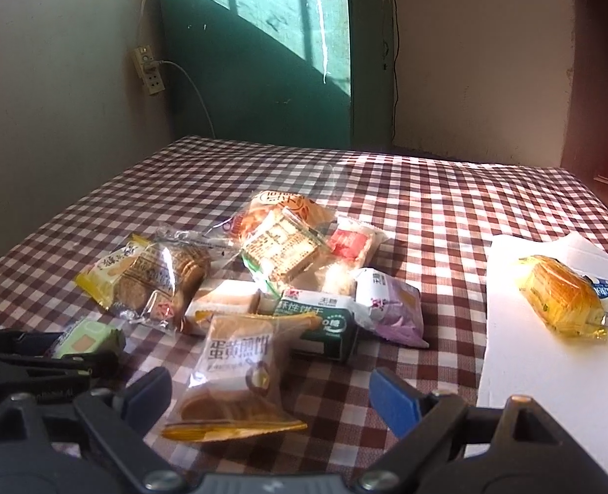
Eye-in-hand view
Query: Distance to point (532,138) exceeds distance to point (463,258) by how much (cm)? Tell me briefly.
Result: Roughly 106.4 cm.
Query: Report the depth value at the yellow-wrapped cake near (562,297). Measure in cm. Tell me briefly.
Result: 24.0 cm.
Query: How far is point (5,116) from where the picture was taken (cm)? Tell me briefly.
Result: The depth is 56.2 cm.
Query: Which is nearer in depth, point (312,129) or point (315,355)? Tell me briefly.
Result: Pretty sure it's point (315,355).
